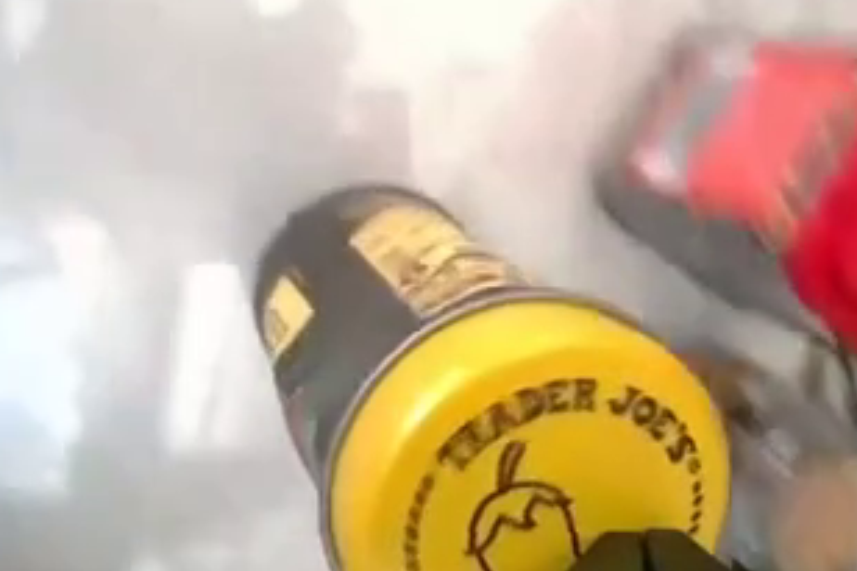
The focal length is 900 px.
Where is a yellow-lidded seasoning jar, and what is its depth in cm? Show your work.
Location: (507, 433)
Edge pixels: (317, 483), (619, 315)
Size in the image = sqrt((619 - 317)**2 + (483 - 315)**2) = 346 px
Actual size ~ 4.0 cm
Depth = focal length * actual size / size in the image = 900 * 4.0 / 346 = 10.4 cm
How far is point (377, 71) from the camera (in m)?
0.174
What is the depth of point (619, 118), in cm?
19.5
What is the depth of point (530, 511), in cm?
10.2
